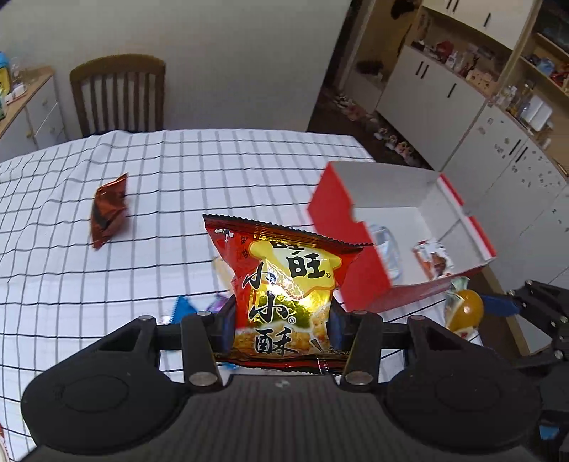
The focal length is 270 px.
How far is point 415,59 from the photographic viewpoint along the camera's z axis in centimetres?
172.5

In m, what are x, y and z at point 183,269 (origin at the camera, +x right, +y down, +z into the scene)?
(-0.131, 0.043, 0.339)

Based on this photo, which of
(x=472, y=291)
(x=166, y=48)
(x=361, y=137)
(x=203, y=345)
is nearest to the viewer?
(x=203, y=345)

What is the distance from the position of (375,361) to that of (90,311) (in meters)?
0.343

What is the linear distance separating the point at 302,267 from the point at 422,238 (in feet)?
1.485

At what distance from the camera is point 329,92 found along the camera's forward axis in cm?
270.7

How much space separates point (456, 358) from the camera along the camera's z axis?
60 mm

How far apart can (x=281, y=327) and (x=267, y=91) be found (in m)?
1.271

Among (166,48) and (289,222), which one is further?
(166,48)

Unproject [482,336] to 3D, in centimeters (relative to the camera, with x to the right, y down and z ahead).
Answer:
(124.8, 61.6, 121.4)

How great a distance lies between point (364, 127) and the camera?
2.392 metres

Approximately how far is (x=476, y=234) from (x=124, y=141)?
714mm

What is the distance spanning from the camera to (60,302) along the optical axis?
0.257 m

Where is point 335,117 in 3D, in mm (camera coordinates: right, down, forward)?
(535, -1179, 2401)

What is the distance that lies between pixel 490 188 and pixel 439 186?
1512 millimetres

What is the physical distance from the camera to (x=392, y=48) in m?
2.177

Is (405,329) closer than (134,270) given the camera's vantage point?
Yes

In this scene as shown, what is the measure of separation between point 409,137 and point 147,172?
227.2 cm

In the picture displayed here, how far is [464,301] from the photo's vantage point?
0.550 feet

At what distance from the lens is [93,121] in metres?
0.886

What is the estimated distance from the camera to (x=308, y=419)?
0.153ft

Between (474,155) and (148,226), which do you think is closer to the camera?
(148,226)

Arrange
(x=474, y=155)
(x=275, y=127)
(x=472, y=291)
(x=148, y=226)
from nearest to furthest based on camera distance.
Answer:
(x=472, y=291) < (x=148, y=226) < (x=275, y=127) < (x=474, y=155)
